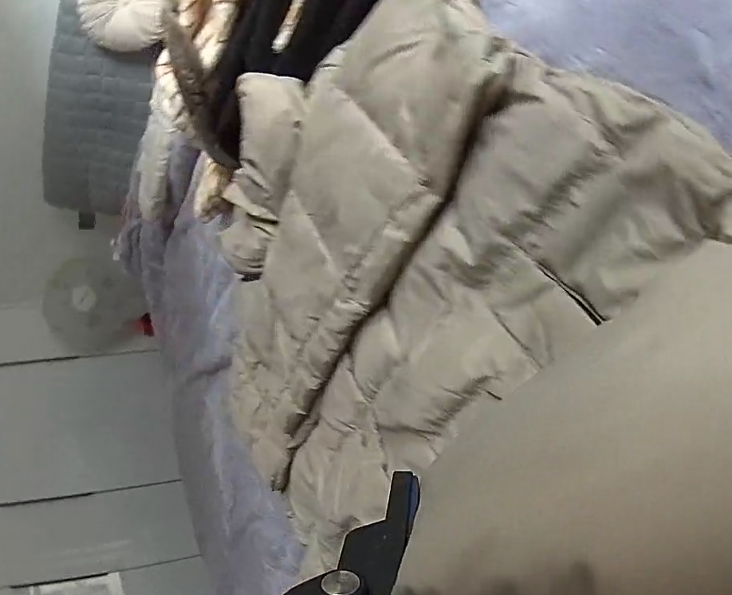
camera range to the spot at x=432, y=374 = 26.3 cm
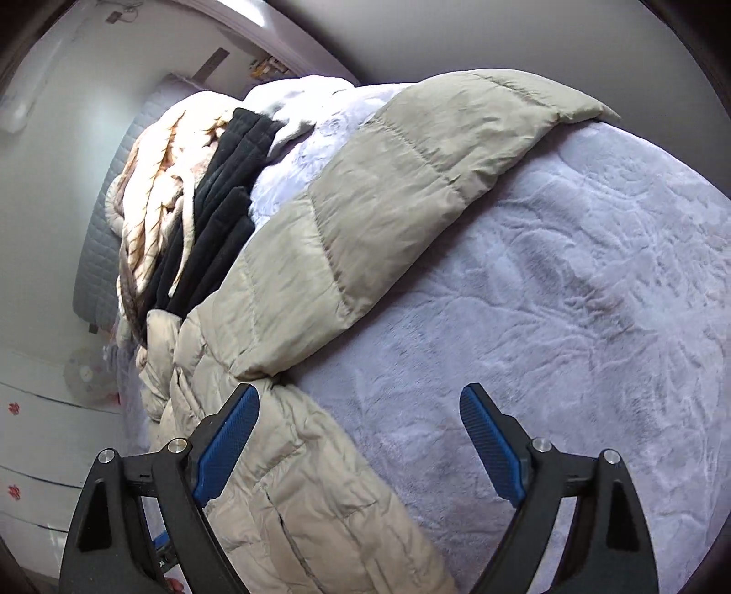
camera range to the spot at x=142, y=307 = 41.9 cm
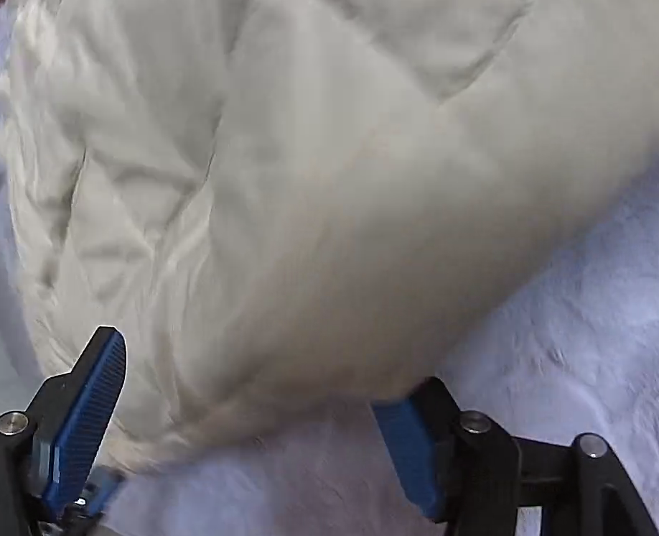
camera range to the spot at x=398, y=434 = 8.9 cm
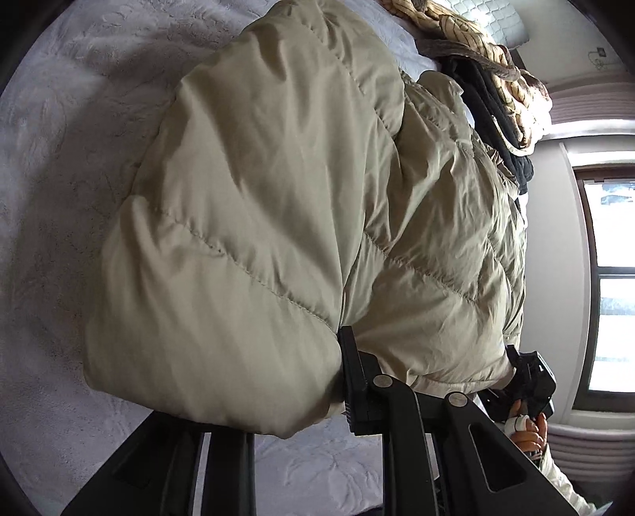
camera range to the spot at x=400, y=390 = 7.1 cm
